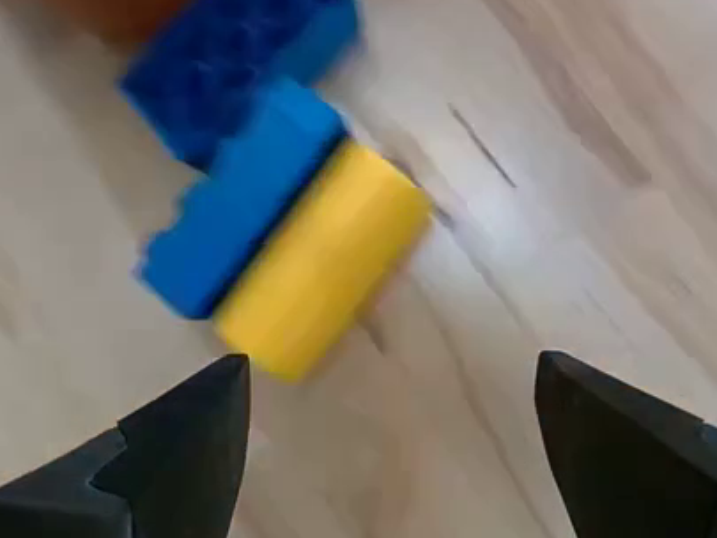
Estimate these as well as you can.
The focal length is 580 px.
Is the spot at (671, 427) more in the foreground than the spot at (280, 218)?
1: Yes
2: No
1: Yes

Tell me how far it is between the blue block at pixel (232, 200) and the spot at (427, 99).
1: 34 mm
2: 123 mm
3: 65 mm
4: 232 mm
3: 65 mm

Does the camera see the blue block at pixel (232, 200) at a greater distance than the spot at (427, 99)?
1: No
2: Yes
1: No

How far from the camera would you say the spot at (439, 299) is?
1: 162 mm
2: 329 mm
1: 162 mm

